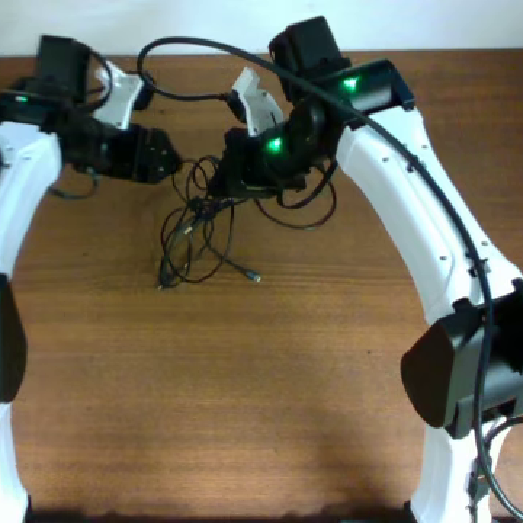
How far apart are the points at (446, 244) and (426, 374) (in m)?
0.103
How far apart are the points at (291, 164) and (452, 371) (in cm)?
28.4
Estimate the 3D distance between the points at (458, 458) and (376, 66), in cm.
34.4
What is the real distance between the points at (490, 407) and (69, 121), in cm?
44.9
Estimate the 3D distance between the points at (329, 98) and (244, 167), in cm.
15.1
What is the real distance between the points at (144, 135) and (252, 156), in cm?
13.9
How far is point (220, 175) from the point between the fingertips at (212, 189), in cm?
2.8
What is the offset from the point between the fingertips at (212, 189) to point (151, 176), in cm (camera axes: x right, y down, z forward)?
-7.3, -1.4, -1.5
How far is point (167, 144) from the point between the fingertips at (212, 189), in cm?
7.8
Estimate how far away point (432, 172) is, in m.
0.524
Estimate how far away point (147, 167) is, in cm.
78.4
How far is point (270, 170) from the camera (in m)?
0.700
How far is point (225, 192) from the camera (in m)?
0.767
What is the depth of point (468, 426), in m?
0.528
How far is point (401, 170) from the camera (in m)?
0.527
